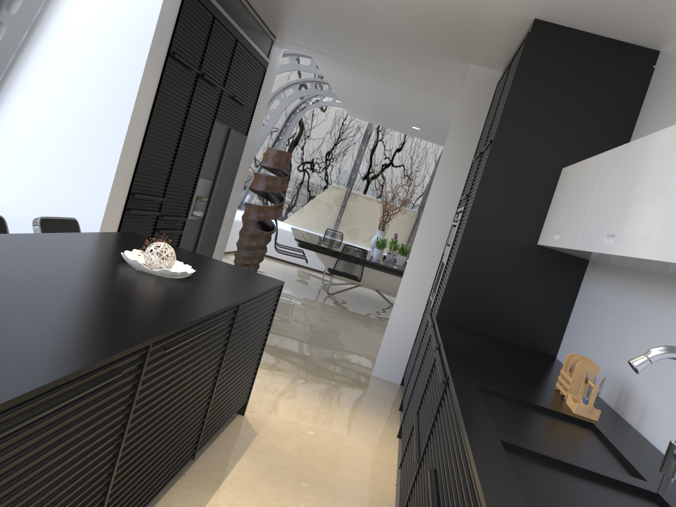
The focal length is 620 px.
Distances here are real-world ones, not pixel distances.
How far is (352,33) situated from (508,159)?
89.5 inches

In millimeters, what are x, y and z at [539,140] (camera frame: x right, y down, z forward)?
(1299, -727, 3994)

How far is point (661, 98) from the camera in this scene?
11.8 ft

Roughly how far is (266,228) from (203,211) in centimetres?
189

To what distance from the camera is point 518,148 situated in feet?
13.2

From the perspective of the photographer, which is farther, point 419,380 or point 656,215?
point 419,380

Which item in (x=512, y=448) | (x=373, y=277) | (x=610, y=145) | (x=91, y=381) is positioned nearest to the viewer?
(x=91, y=381)

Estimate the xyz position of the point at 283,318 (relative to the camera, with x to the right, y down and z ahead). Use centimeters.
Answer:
(-61, 73, 686)

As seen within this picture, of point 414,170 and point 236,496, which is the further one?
point 414,170

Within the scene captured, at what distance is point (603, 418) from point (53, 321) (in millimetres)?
2174

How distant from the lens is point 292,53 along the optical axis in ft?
28.0

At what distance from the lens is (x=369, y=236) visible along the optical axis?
12611mm

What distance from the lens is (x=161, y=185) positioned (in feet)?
16.4

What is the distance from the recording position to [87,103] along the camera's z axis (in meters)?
4.27

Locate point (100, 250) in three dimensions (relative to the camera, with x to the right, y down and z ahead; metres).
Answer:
(-1.12, -0.02, 2.89)

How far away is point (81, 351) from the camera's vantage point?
1511 millimetres

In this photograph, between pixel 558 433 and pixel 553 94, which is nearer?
pixel 558 433

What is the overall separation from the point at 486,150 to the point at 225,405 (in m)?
2.51

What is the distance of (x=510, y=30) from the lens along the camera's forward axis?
432 cm

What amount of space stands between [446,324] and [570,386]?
128cm

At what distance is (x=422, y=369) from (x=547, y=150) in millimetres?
1623

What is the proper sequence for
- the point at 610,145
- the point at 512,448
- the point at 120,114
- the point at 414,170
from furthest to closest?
the point at 414,170 → the point at 120,114 → the point at 610,145 → the point at 512,448

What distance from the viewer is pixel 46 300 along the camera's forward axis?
184 cm
